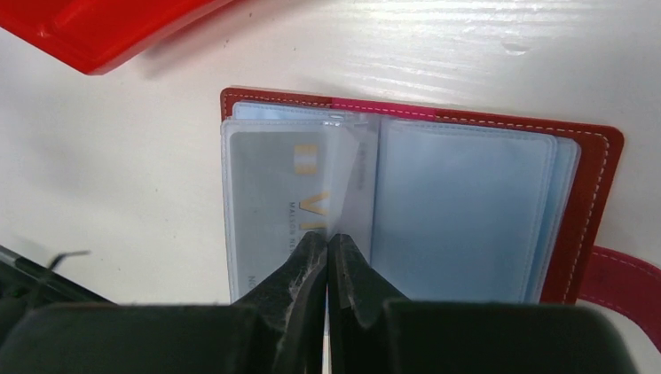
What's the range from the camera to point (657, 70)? 11.1 cm.
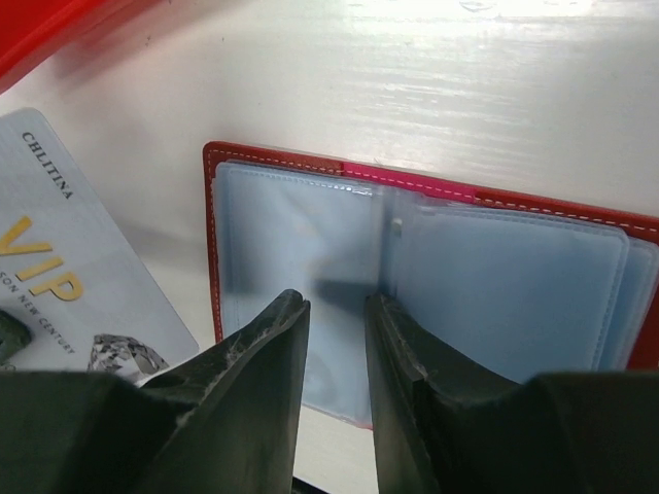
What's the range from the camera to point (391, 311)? 11.6 cm.
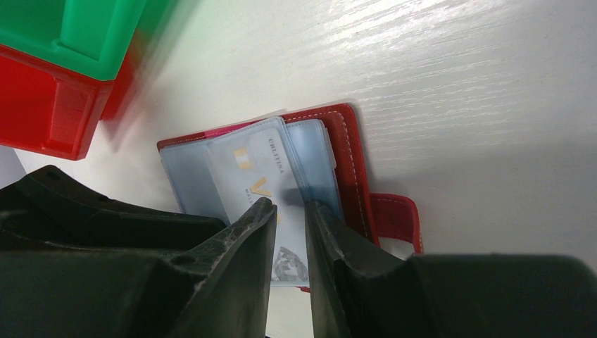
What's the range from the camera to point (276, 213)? 14.7 cm.
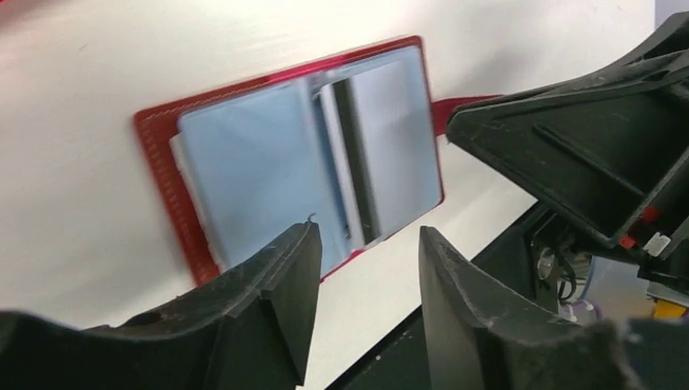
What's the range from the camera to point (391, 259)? 27.1 cm.
